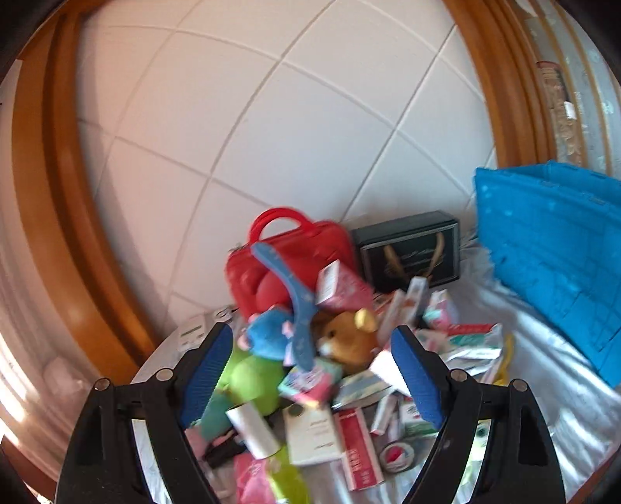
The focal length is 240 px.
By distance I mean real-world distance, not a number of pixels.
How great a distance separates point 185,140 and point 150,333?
657mm

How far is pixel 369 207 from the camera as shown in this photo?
0.726 m

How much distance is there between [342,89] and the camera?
1.934ft

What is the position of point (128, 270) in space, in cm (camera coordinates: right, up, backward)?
(-64.7, -5.9, -67.1)

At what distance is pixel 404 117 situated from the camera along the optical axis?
0.638 m

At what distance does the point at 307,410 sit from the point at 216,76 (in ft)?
2.780

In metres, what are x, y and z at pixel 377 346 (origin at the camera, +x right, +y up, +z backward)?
(0.118, -0.164, -0.383)

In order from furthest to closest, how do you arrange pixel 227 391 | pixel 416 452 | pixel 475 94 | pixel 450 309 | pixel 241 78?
pixel 475 94 > pixel 241 78 > pixel 450 309 > pixel 227 391 > pixel 416 452

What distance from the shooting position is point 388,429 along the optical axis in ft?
0.904

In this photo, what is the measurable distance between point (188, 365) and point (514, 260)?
571 mm

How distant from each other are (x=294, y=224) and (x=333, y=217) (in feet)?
0.395

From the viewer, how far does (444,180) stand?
2.379 feet

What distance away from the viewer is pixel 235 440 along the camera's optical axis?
29.0 cm

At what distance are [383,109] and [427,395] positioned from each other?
76.9 cm

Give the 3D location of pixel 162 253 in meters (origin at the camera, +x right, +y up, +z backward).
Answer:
(-0.486, -0.001, -0.676)

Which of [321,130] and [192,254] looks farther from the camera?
[192,254]

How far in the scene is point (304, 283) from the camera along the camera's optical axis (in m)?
0.465

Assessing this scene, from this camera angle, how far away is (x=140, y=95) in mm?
488

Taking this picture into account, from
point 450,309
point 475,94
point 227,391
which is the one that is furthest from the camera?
point 475,94

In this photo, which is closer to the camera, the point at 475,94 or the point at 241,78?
the point at 241,78

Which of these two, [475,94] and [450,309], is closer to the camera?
[450,309]

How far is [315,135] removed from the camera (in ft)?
2.072

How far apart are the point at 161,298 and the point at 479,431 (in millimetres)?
934
